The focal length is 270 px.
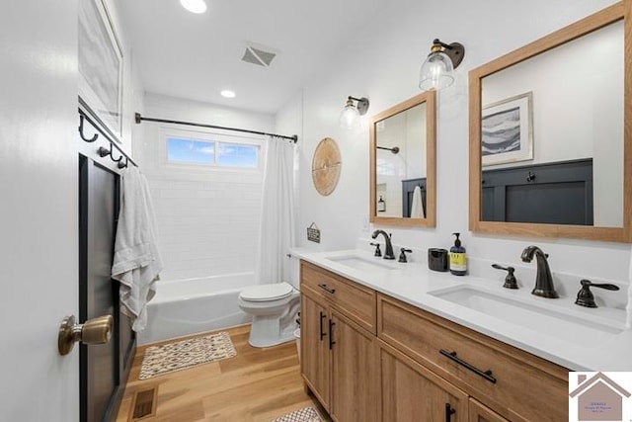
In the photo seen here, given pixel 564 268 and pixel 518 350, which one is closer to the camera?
pixel 518 350

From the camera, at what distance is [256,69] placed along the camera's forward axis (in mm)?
2602

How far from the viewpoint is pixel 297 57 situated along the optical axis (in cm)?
241

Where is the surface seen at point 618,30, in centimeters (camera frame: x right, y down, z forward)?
(99, -59, 88)

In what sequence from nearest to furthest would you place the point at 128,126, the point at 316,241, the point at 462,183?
the point at 462,183
the point at 128,126
the point at 316,241

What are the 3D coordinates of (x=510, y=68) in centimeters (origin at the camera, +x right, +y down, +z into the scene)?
(84, -61, 116)

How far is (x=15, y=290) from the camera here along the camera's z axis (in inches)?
15.3

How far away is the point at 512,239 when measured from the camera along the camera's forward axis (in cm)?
115

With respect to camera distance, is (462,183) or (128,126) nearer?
(462,183)

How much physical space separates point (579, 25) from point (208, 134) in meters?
3.45

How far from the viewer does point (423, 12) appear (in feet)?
5.06

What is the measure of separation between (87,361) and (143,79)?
9.10 feet

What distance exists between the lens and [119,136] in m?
1.79

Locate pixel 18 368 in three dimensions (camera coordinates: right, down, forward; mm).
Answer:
(-428, 226, 387)

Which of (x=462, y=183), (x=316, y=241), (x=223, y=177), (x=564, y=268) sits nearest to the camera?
(x=564, y=268)

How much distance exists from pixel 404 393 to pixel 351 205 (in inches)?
54.3

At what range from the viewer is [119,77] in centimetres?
180

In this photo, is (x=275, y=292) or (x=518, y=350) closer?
(x=518, y=350)

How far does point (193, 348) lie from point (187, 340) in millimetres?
189

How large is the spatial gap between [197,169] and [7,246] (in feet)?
10.8

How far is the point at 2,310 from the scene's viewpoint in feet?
1.17

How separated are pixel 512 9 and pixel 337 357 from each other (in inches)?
71.1

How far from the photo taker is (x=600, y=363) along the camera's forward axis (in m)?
0.57
